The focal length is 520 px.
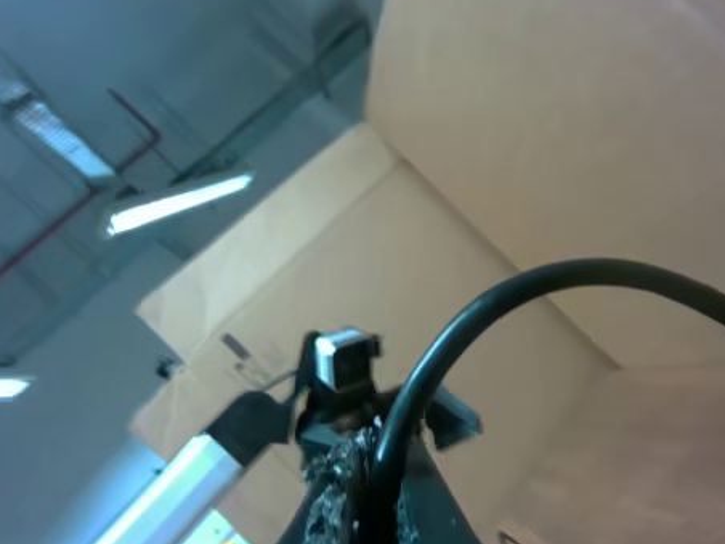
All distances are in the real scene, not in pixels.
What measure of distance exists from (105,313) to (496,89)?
3820 mm

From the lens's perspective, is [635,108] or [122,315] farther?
[122,315]

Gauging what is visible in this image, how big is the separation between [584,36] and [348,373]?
0.416 metres

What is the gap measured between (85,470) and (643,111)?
13.250 feet

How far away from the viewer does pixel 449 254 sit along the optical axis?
118.8 cm

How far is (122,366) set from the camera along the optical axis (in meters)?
3.786

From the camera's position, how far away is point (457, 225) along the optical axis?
1206mm

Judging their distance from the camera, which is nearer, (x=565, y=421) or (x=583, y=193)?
(x=583, y=193)

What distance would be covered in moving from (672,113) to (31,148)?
323.2 cm

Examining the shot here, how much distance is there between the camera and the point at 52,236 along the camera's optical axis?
341.1cm

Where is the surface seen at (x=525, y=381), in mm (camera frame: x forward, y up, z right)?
(1122, -239, 358)

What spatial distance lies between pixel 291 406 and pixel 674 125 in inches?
18.97

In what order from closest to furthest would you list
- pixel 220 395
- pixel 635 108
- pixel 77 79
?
pixel 635 108
pixel 220 395
pixel 77 79

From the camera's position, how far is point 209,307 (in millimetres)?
1135

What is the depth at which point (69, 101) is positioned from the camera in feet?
9.118

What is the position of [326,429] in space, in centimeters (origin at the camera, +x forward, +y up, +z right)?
(47.6, -14.2, -3.2)

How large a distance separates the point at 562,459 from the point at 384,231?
24.07 inches

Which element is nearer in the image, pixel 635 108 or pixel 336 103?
pixel 635 108

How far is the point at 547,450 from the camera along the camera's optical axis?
108.3 cm

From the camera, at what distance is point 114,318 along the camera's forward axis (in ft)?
12.706

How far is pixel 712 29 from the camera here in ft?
1.372

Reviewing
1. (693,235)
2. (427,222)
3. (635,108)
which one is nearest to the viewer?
(635,108)

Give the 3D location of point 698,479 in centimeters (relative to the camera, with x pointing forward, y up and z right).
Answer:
(65.0, -27.0, 43.9)
